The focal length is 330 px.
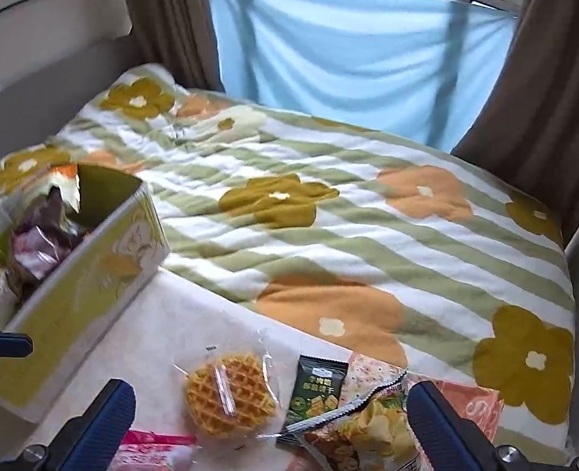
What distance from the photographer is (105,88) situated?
122.3 cm

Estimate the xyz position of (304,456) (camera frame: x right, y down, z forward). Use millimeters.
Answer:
(16, 196, 240)

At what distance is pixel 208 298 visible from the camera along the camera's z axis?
1.231 feet

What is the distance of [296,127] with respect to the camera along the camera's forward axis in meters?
1.07

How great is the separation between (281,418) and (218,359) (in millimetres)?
88

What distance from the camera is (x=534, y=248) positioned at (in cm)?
68.3

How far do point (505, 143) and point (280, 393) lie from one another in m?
1.09

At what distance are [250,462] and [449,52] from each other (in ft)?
4.43

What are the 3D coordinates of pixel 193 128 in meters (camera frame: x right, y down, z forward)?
(-0.337, -0.398, 1.096)

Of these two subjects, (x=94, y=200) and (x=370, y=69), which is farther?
(x=370, y=69)

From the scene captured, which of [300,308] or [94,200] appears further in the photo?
[300,308]

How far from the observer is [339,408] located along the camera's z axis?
0.23 metres

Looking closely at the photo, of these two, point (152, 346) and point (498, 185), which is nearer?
point (152, 346)

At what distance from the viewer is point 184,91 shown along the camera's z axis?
126.9 centimetres

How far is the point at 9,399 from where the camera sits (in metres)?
0.20

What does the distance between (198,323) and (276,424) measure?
146 mm

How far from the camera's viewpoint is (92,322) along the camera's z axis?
301 mm
